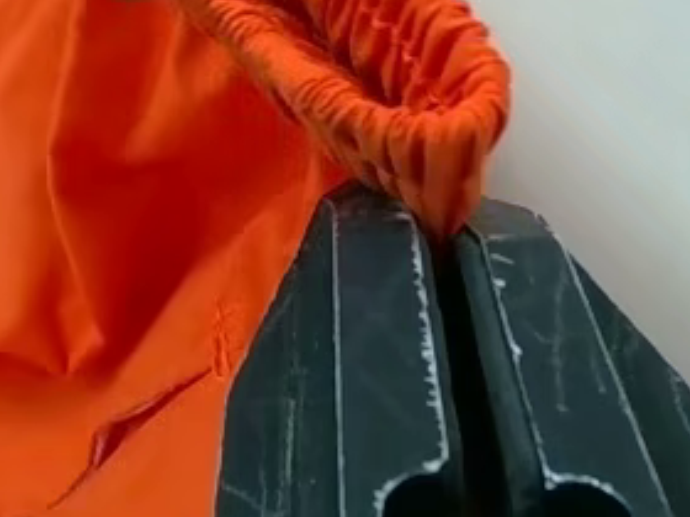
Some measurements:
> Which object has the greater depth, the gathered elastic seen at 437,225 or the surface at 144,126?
the surface at 144,126
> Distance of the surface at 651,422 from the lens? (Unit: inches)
2.5 in
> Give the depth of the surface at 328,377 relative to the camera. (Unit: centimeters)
6.3 cm
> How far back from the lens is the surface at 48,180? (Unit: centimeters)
17.4 cm
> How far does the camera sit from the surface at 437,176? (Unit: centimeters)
7.6 cm
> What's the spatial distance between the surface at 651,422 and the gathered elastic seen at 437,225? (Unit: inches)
0.9 in
